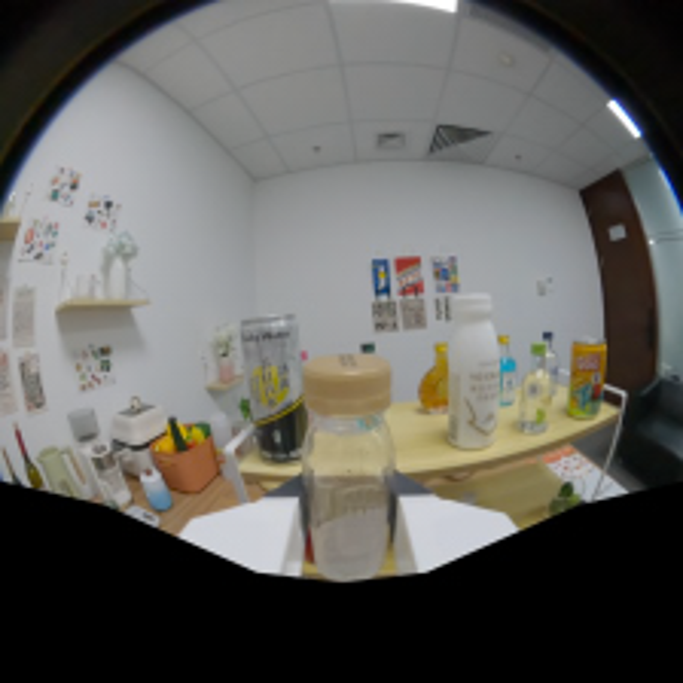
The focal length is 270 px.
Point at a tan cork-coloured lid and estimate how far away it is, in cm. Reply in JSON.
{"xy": [346, 382], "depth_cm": 8.4}
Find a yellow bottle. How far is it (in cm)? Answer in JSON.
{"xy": [437, 379], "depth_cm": 32.8}
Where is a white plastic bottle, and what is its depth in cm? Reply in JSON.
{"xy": [474, 370], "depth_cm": 21.4}
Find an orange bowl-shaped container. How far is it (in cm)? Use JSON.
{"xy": [187, 461], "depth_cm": 59.7}
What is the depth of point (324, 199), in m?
2.001
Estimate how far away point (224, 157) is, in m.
1.452
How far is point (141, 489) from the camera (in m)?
0.567
